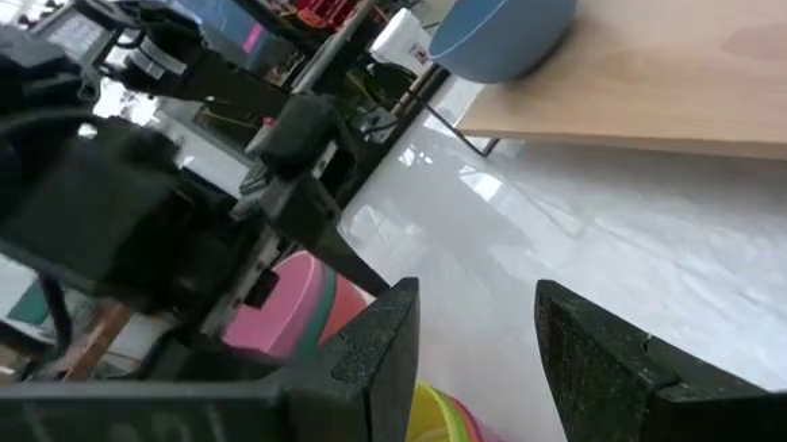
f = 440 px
<question>Which direction and how far sideways to align the fingertips with the blue bowl seen at (509, 18)? Tell me briefly.</question>
<answer>4.2cm to the right.</answer>
<question>Tool tip moves 10cm along its heading. Still short of the blue bowl seen at (509, 18) afterwards? (Y/N)</question>
<answer>Y.</answer>
<question>What vertical jog, in the end effector's frame, puts the fingertips in line with the blue bowl seen at (509, 18)? Tell me briefly.</question>
<answer>Roughly 8.4cm up.</answer>
